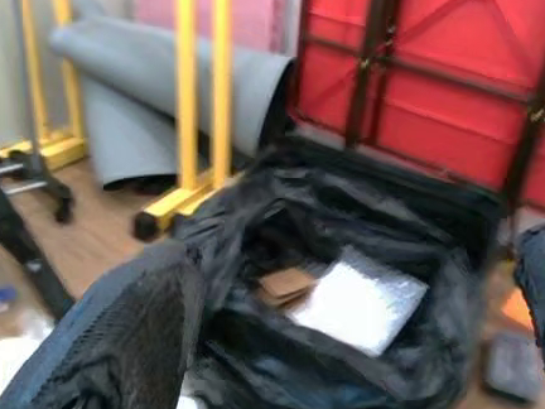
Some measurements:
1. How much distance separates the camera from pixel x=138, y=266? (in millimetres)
82 millimetres.
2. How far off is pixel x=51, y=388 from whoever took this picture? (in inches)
2.5 inches.
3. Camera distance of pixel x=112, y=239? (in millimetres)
1223 millimetres.
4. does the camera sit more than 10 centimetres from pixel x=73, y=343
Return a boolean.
False
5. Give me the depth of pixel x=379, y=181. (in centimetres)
94.5 centimetres.
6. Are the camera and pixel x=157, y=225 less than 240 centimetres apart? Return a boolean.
True
